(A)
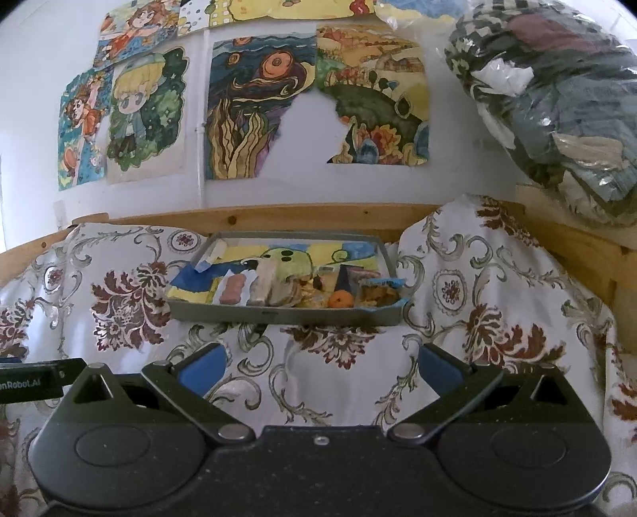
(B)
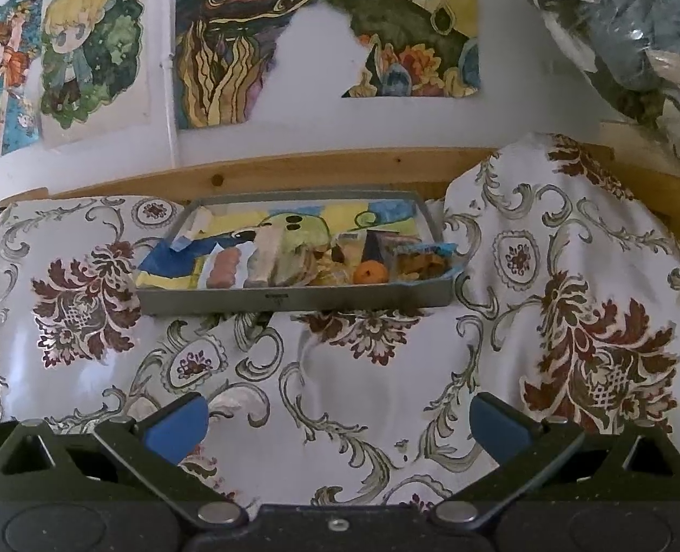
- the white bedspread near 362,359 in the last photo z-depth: 0.369 meters
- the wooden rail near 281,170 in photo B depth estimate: 0.613 meters
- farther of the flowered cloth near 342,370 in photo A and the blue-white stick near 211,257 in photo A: the blue-white stick
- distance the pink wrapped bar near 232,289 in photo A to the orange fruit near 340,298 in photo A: 0.167 meters
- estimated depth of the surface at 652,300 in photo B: 0.284 meters
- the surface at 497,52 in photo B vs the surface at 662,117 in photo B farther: the surface at 497,52 in photo B
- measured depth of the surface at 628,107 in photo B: 0.410 meters
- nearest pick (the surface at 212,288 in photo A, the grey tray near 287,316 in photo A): the grey tray near 287,316 in photo A
